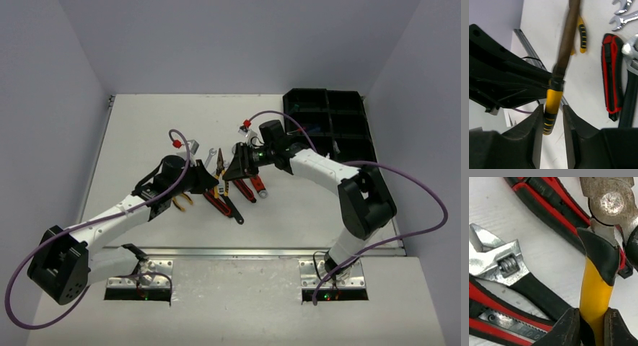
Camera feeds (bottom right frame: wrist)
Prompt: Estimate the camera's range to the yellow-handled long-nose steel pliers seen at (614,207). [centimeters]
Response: 12.5 cm

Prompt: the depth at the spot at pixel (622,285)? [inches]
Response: 12.7 in

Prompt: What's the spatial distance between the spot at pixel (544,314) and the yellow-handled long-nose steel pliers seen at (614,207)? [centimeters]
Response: 17.0 cm

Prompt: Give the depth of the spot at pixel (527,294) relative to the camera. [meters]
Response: 0.268 m

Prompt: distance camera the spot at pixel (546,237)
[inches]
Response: 11.4 in

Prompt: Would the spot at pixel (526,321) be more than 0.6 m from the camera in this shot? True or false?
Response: false

